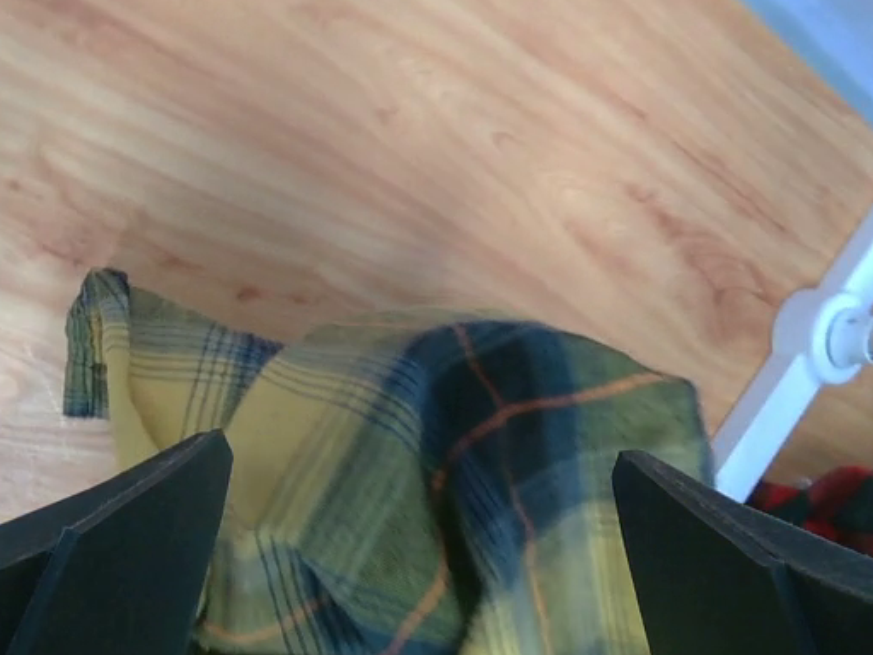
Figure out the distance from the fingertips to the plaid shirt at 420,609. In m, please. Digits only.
0.042
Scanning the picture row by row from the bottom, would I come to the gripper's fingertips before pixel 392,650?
no
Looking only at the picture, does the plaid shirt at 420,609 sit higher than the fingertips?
no
